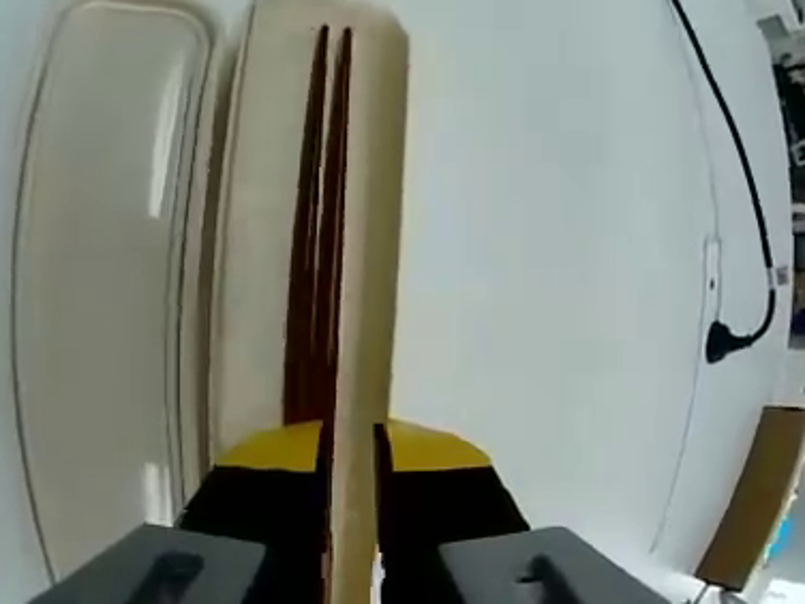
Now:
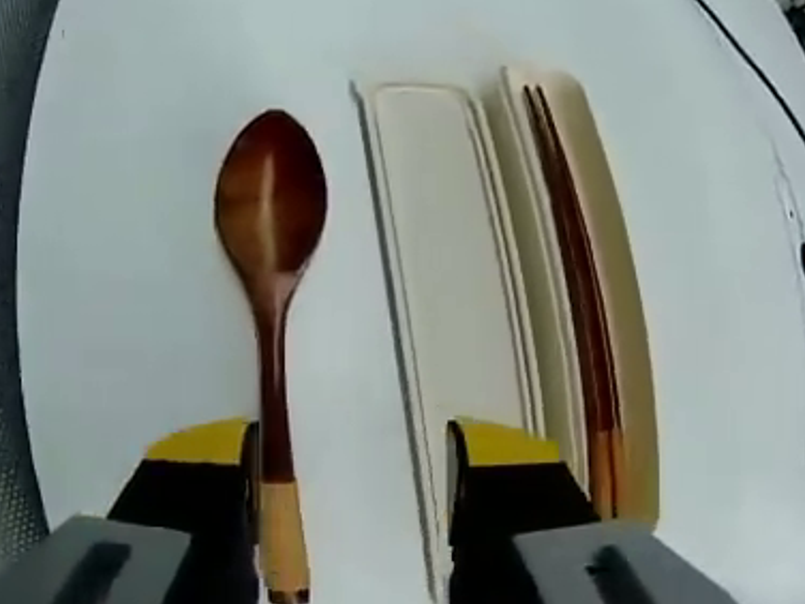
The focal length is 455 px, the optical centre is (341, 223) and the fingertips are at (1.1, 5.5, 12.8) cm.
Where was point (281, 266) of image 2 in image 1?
out of view
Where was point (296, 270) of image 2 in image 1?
out of view
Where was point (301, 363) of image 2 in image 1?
out of view
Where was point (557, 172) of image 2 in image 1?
[326, 136]
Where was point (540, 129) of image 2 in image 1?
[323, 82]
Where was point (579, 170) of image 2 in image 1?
[362, 141]
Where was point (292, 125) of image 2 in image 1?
out of view
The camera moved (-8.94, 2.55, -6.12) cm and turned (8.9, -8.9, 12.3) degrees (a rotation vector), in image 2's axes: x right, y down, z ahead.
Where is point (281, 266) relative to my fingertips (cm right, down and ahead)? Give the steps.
Same point in image 1: out of view, so can't triangulate
Depth by eye ≈ 15.5 cm
Right of the camera = (x - centre x) × depth / focal length = (281 - 341) × 15.5 / 455 = -2.0 cm
Down from the camera = (y - centre y) × depth / focal length = (266 - 223) × 15.5 / 455 = 1.5 cm
Offset = (right, down, depth) - fingertips = (-2.0, 1.5, 15.5) - (1.1, 5.5, 12.8) = (-3.1, -4.0, 2.7) cm
Between the fingers? no
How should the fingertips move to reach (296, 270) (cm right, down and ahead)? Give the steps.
Same point in image 1: out of view, so can't triangulate
Depth by eye ≈ 15.8 cm
Right of the camera = (x - centre x) × depth / focal length = (296 - 341) × 15.8 / 455 = -1.6 cm
Down from the camera = (y - centre y) × depth / focal length = (270 - 223) × 15.8 / 455 = 1.6 cm
Offset = (right, down, depth) - fingertips = (-1.6, 1.6, 15.8) - (1.1, 5.5, 12.8) = (-2.7, -3.9, 3.0) cm
Between the fingers? no
